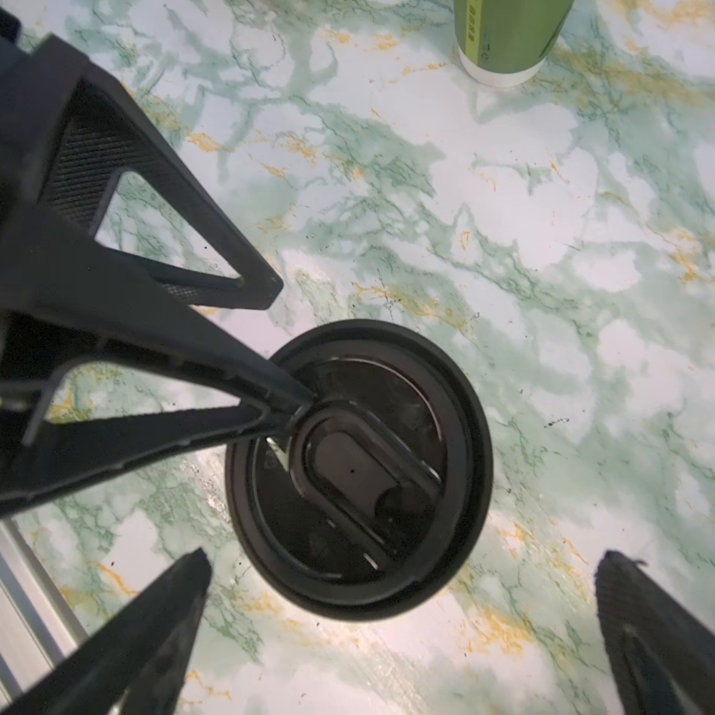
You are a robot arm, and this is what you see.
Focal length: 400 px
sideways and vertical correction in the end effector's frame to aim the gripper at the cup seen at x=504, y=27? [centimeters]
You'd move 6 centimeters to the right and 14 centimeters up.
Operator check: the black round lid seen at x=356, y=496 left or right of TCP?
Looks like left.
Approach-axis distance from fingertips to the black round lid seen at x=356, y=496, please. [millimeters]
Close to 26 millimeters.
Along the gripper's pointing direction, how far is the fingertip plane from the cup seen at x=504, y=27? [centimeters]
Estimated 21 centimeters.
